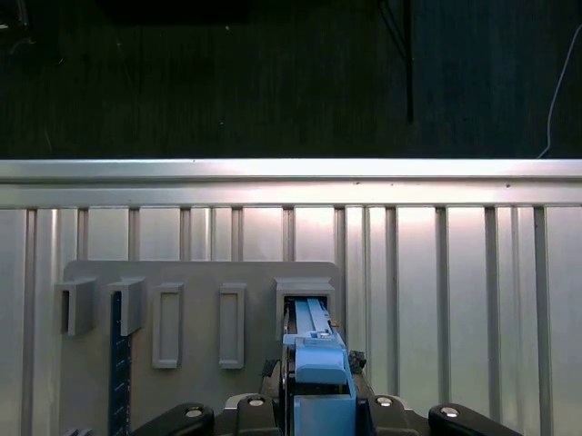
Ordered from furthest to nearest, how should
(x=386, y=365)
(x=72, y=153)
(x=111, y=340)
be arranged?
(x=72, y=153) → (x=386, y=365) → (x=111, y=340)

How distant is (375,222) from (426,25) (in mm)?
1127

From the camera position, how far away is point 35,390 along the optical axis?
0.269 m

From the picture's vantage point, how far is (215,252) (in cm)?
27.6

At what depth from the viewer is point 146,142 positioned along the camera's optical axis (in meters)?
1.104

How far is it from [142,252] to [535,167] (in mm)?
316

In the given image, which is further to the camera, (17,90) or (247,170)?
(17,90)

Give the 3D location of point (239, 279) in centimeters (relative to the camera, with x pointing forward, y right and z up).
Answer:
(26.6, -3.8, -4.2)

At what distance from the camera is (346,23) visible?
3.710 ft

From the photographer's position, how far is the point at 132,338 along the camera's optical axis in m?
0.260

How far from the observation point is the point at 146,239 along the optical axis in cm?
27.5

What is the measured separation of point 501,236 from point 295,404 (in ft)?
0.785

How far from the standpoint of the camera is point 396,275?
27.9 centimetres

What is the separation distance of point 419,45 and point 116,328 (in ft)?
3.990

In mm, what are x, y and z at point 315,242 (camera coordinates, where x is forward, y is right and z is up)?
(279, 19, -15)

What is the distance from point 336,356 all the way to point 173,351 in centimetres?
16.8

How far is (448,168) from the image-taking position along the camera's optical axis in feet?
0.928

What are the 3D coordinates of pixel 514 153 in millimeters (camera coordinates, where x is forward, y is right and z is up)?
(1131, 709, 220)

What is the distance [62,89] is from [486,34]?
1.357 metres

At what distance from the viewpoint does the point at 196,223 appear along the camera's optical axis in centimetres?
27.7

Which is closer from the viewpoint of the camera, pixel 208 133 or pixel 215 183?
pixel 215 183

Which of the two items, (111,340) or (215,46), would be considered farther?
(215,46)

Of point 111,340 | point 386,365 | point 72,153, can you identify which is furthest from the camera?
point 72,153
